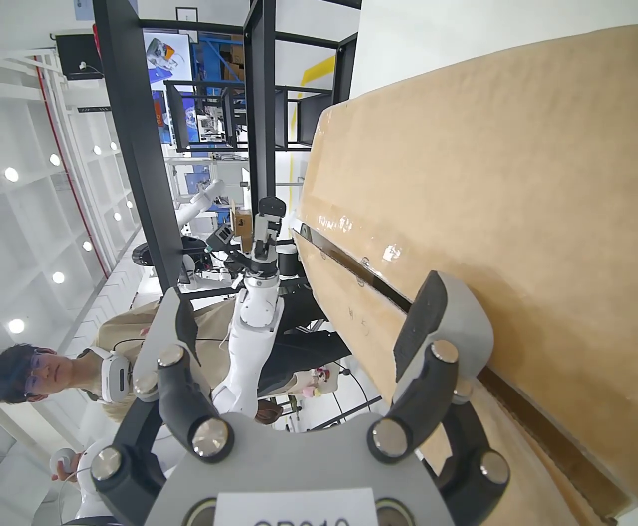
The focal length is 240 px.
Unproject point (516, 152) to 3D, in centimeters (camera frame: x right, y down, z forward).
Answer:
(7.8, -4.2, 8.7)

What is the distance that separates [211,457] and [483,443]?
7.9 cm

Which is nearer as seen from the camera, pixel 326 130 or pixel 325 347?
pixel 326 130

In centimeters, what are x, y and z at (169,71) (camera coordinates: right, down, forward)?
(-166.6, -225.2, 267.7)

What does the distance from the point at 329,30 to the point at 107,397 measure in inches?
92.53

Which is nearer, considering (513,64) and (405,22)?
(513,64)

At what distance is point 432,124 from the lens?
123 mm

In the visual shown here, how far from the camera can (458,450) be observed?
74 mm

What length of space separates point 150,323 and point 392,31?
1.11m

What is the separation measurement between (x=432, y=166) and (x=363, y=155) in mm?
73

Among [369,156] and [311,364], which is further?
[311,364]

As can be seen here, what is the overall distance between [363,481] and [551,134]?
12.0 centimetres

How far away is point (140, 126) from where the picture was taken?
1.984ft

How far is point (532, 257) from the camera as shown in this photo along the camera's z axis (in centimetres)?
8.1

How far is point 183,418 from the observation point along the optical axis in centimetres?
6.3

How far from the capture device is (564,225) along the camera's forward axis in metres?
0.07

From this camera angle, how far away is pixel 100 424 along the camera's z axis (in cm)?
351.3

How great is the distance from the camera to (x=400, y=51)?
345mm

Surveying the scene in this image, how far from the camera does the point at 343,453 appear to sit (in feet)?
0.18

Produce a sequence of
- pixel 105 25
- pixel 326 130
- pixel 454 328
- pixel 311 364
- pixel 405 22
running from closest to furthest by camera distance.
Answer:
1. pixel 454 328
2. pixel 326 130
3. pixel 405 22
4. pixel 105 25
5. pixel 311 364

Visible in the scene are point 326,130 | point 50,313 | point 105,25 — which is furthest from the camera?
point 50,313

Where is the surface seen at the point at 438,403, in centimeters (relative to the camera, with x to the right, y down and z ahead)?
(3.5, 3.8, 6.5)

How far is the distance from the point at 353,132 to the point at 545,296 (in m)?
0.17
